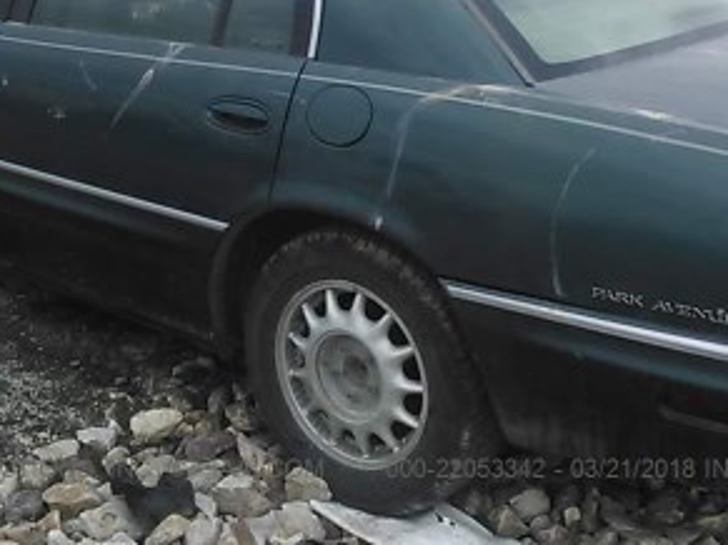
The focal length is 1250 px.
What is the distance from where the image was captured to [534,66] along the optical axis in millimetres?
2801

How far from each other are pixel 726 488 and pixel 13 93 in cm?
220

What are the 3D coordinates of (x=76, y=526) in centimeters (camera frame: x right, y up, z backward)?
(-69, -61, -307)

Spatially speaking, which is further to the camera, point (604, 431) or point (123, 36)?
point (123, 36)

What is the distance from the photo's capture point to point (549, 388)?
8.79 ft

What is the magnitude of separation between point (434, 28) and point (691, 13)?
0.87 metres

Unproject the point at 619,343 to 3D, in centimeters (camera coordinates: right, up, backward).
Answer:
(51, -14, -253)

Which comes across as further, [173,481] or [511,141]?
[173,481]

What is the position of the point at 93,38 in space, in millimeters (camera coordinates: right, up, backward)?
(-750, 649, -3438)

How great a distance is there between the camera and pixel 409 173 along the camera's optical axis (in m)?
2.74

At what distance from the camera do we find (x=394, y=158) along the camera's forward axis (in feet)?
9.06

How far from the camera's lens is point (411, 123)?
2.76 metres

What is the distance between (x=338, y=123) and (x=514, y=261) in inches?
21.4

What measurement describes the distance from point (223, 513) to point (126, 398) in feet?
2.22

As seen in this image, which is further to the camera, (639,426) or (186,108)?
(186,108)

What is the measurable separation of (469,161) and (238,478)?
1.10 meters

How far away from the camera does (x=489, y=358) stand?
2.75m

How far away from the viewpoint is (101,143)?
3358 mm

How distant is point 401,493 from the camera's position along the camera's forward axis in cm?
301

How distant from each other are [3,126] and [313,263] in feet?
3.89

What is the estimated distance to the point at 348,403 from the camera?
10.1 ft
